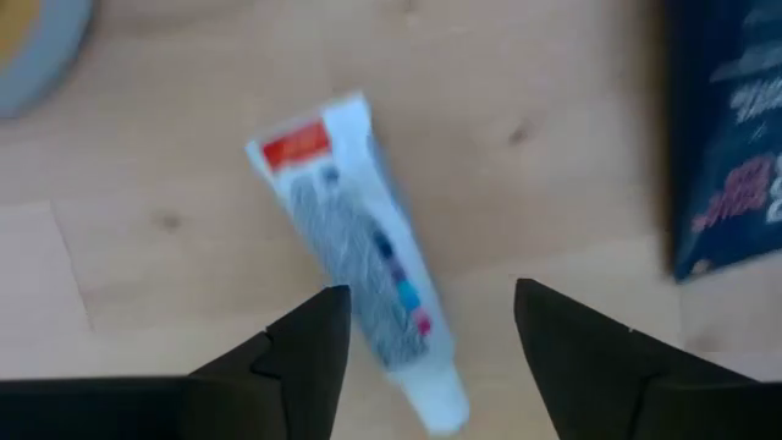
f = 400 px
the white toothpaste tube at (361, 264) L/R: left
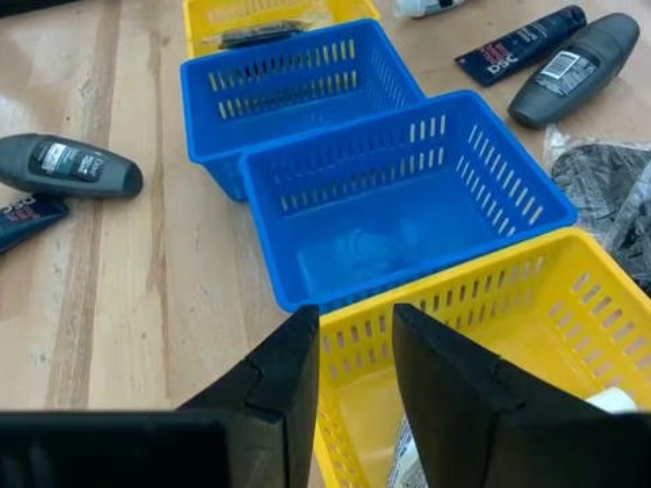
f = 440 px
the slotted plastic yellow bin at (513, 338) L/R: right
